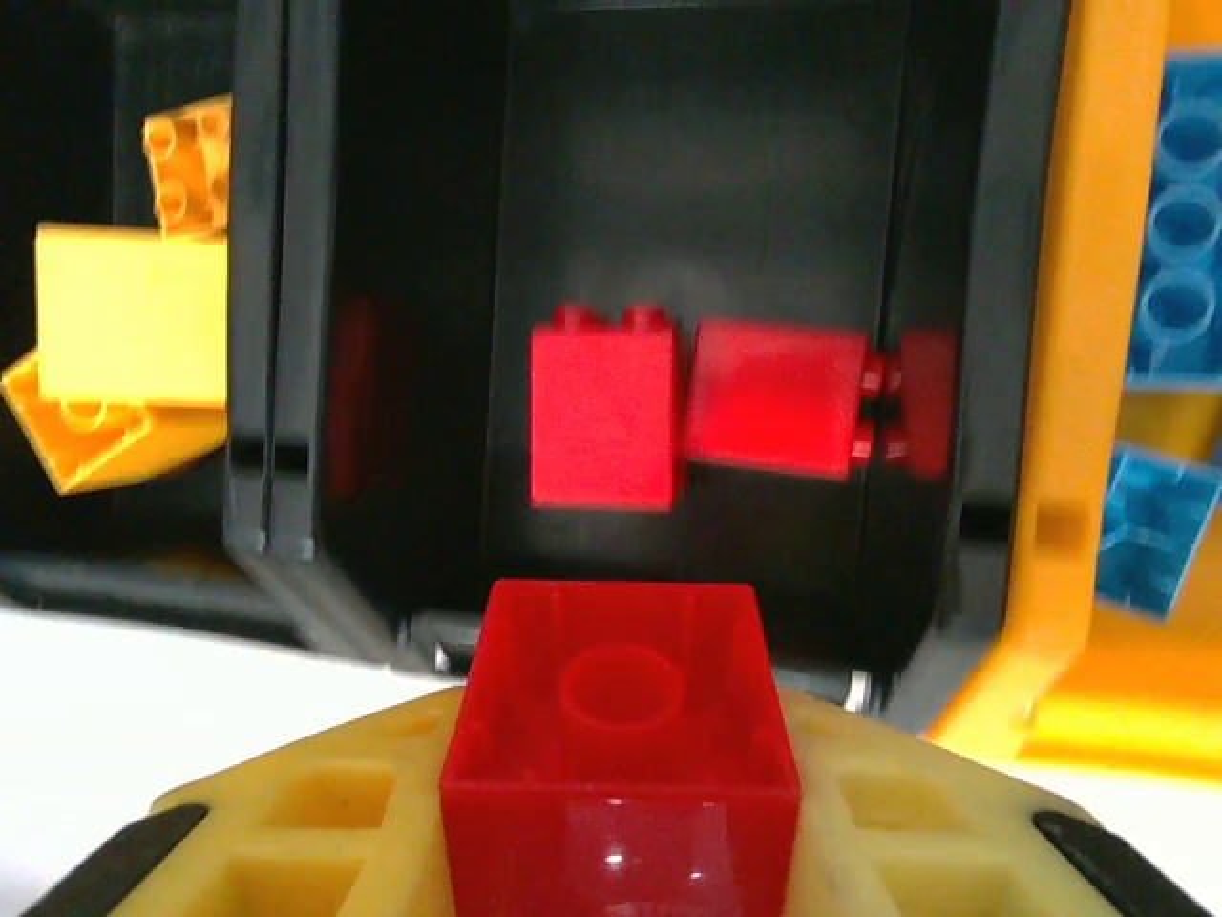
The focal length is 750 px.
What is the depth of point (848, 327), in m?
0.18
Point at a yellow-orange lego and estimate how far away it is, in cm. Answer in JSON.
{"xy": [184, 138], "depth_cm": 19.3}
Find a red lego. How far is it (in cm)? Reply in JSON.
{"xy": [621, 772], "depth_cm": 6.6}
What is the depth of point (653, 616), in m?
0.08
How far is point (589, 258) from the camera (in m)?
0.19
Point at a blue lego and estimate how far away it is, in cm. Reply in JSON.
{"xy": [1159, 505], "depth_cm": 15.4}
